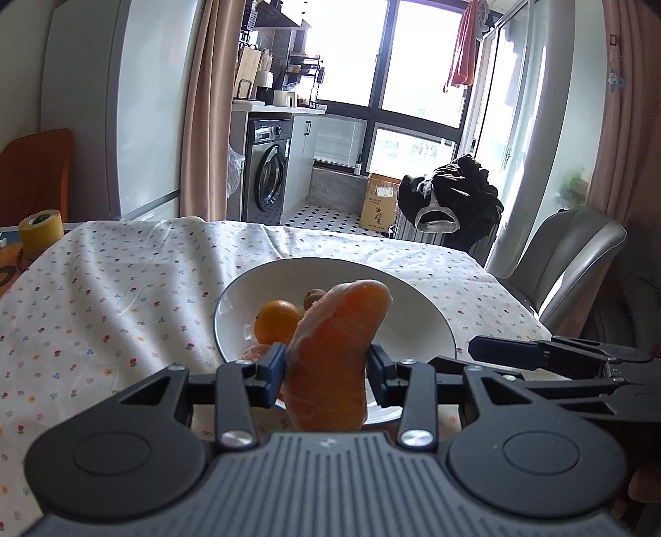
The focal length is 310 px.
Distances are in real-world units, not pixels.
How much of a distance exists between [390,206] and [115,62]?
2.145 meters

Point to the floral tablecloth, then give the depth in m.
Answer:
[124,298], 0.279 m

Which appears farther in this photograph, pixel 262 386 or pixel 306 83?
pixel 306 83

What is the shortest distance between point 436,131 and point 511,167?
52.44 inches

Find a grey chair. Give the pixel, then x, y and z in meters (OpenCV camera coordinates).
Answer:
(578, 256), at (0.852, -0.064, 0.778)

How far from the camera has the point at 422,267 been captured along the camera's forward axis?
1.478 ft

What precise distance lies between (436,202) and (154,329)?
3.715ft

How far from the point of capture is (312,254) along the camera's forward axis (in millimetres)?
434

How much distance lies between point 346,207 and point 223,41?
2012 mm

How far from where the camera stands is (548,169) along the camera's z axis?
96.1 centimetres

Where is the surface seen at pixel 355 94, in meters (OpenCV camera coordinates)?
(0.258, -1.655, 2.451)

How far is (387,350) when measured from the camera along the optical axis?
0.281m

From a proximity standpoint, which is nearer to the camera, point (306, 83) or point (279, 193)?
point (279, 193)

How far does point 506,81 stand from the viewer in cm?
145.7

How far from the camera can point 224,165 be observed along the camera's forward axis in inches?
47.40

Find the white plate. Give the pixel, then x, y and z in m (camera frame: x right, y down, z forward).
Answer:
(417, 306), at (0.093, 0.031, 0.303)

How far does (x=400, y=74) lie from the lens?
221.2 cm

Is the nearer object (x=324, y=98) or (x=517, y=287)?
(x=517, y=287)

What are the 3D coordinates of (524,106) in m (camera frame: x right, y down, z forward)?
(0.982, -0.840, 1.120)

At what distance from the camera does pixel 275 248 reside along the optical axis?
43.2 centimetres
